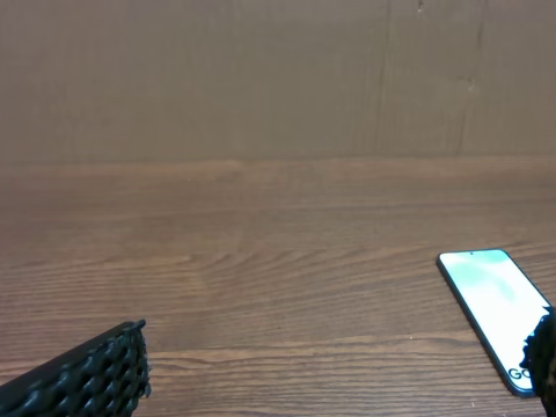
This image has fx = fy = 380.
How far must you still advance to be level with the phone at (x=503, y=302), in m? Answer in a sentence. Moving straight along its axis, the tool tip reaches the level of the phone at (x=503, y=302) after 0.189 m.
Which side would I find the phone at (x=503, y=302) on relative to my fingers, left or right? Answer in a sentence. To bring the tool in line with the phone at (x=503, y=302), nudge it right.
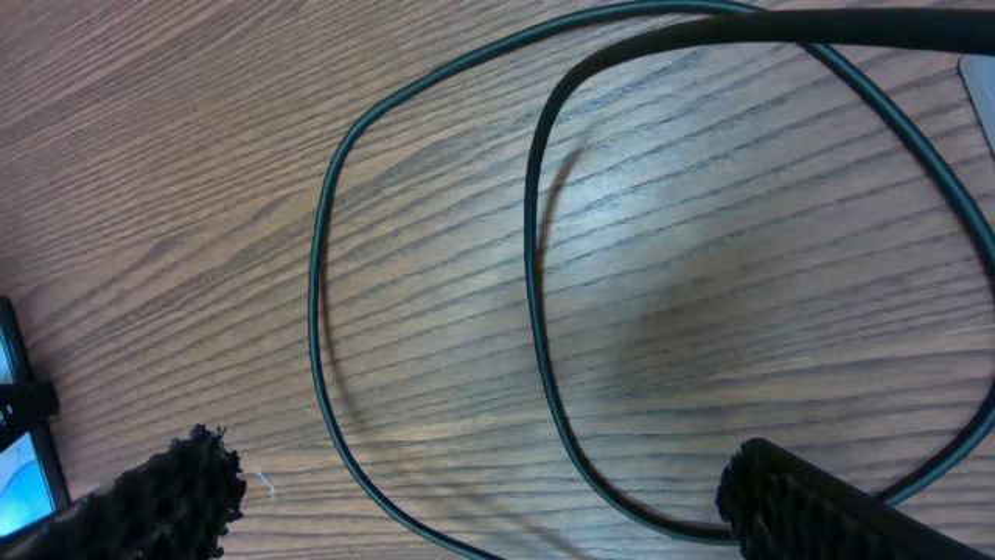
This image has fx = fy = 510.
How far must you still advance to be level with the phone at (x=33, y=481), in m? Answer in a sentence. Moving straight along its axis, the tool tip reaches the level of the phone at (x=33, y=481) after 0.148 m.
Which side would I find the phone at (x=33, y=481) on relative to my fingers, left or right? Answer in a sentence. To bring the tool in line with the phone at (x=33, y=481), nudge it left.
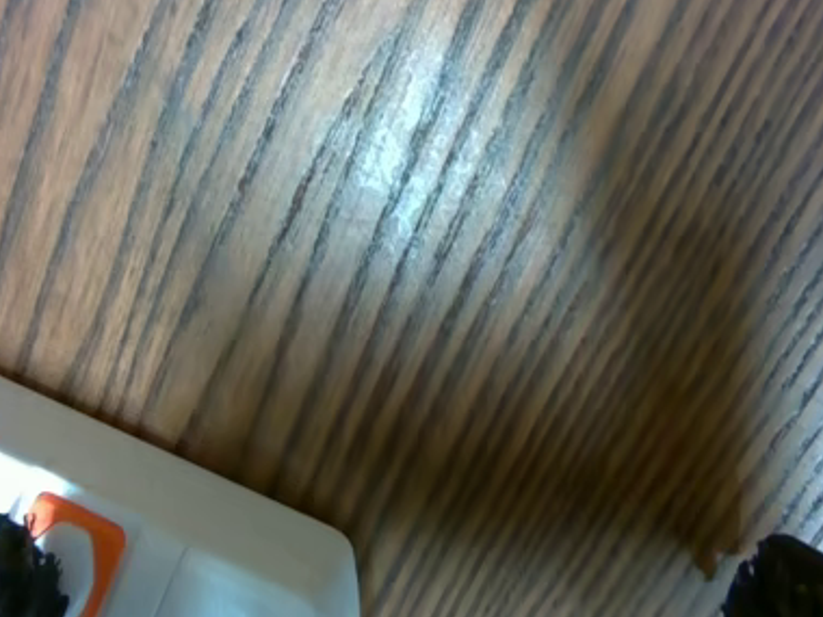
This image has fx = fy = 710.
How far must you still advance to be level with the orange switch at (x=55, y=512), in m? Answer in a sentence. Moving straight along its axis, the tool tip reaches the level of the orange switch at (x=55, y=512) after 0.009 m.
Which side would I find the orange switch at (x=55, y=512) on relative to my fingers, left or right? Answer in a sentence. To bring the tool in line with the orange switch at (x=55, y=512), nudge it left.
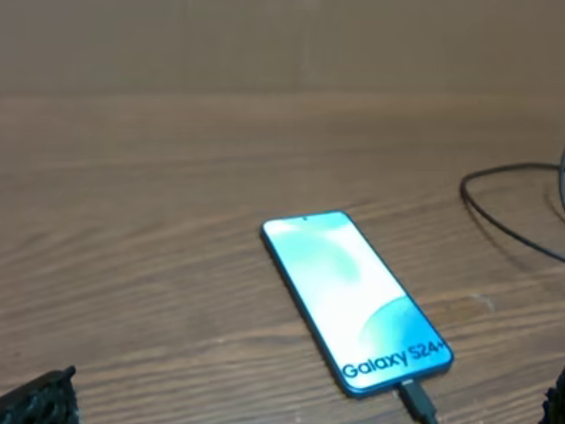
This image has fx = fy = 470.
How far must you still advance to be level with the phone at (x=384, y=347), in m? Answer in a sentence. Moving straight along its axis, the tool tip reaches the level of the phone at (x=384, y=347) after 0.149 m.
Which side would I find the phone at (x=384, y=347) on relative to my fingers, left or right? Answer in a sentence. To bring the tool in line with the phone at (x=384, y=347), nudge it right.
